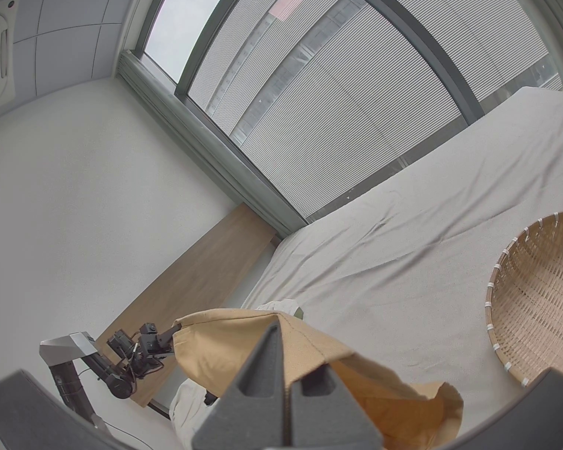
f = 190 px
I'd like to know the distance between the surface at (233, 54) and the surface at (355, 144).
About 1089 mm.
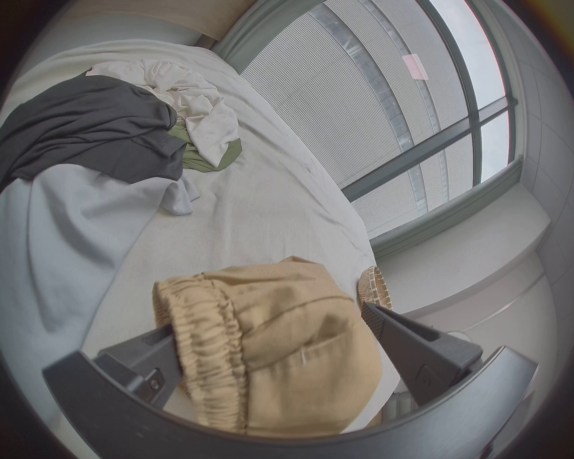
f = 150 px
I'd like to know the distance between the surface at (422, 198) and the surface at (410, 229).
About 366 mm.
